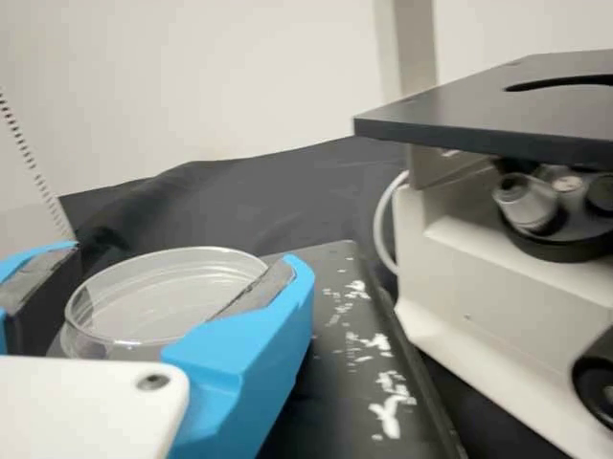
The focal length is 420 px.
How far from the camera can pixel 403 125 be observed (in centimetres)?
21.5

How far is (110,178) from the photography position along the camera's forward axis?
1038 millimetres

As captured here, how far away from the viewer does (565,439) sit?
0.720 feet

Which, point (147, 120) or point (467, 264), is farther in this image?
point (147, 120)

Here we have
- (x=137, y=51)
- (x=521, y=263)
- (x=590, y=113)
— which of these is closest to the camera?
(x=590, y=113)

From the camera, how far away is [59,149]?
39.61 inches

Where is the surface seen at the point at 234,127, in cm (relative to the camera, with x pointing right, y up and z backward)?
(-15.4, 23.1, -93.8)

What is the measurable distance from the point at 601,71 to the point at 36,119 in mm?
1089

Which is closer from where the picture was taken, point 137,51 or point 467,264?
point 467,264

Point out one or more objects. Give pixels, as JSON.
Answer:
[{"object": "clear petri dish", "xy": [153, 302]}]

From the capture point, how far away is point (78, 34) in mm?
874

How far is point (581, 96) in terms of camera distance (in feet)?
0.604

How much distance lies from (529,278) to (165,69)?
2.853 feet

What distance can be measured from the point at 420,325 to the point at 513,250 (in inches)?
3.95

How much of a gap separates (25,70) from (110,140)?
0.216 metres

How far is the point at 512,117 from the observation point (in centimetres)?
17.9

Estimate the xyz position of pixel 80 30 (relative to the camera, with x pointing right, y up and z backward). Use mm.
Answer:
(-456, 413, -868)

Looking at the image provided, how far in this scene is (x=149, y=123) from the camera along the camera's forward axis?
0.956 metres
